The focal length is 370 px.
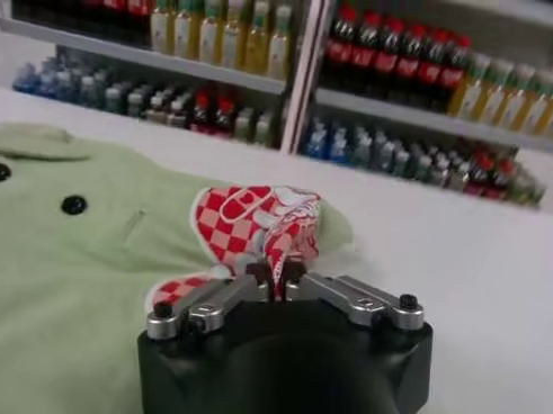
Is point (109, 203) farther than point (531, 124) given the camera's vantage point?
No

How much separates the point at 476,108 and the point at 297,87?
596 mm

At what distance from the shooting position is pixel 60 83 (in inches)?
48.86

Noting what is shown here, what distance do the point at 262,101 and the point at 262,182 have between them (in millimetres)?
1132

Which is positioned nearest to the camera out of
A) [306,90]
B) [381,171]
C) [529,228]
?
[529,228]

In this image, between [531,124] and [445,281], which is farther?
[531,124]

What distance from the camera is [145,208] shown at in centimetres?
25.4

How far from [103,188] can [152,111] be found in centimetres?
108.1

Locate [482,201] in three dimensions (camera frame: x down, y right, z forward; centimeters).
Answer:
(-0.6, 22.9, 40.6)

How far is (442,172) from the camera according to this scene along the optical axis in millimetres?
1257

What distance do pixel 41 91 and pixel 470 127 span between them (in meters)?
1.416

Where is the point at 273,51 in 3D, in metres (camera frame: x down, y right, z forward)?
(-0.483, -0.010, 1.161)

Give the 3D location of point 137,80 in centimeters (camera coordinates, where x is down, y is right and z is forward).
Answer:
(-47.2, -51.6, 140.6)

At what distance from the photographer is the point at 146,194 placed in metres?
0.267

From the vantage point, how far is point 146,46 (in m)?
1.184

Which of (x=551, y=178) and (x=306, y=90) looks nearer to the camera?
(x=306, y=90)

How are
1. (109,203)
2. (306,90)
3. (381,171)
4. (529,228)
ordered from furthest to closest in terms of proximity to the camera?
(381,171) > (306,90) > (529,228) > (109,203)

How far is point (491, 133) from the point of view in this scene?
1.187 meters

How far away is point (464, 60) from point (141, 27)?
1.011m

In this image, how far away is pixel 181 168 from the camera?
0.331m

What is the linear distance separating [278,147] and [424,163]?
499mm

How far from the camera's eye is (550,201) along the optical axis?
1.373 metres

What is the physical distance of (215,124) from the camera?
4.174ft
